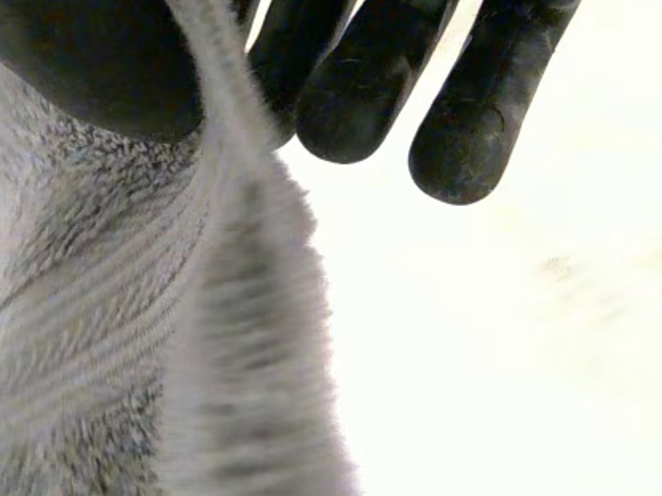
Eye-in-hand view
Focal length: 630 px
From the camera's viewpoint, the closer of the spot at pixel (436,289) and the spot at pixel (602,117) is the spot at pixel (602,117).
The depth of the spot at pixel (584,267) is 65 centimetres.
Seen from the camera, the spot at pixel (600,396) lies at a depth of 67 centimetres.
